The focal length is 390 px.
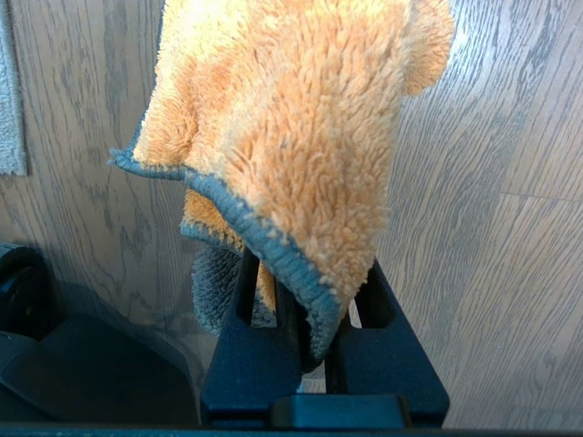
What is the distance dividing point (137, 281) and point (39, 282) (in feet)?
0.40

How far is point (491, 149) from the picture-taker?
0.42 metres

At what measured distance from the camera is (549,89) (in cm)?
39.8

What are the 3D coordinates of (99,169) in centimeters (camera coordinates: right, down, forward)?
(-22.2, -5.8, 43.7)

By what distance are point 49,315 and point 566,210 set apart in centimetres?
65.9

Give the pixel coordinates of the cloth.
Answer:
[282,139]

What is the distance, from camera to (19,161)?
1.392ft

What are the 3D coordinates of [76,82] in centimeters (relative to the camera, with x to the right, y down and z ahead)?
(-22.9, -14.5, 39.8)

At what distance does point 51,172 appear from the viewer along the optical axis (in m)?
0.44

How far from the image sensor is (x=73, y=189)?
448mm

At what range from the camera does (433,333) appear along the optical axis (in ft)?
1.73

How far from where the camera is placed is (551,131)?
1.362 feet

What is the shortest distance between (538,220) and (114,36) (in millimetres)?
501

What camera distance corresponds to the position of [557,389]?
21.99 inches

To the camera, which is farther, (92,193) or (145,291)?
(145,291)

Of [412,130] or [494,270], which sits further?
[494,270]

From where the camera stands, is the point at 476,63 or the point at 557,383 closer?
the point at 476,63

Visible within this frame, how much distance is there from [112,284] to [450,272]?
431mm
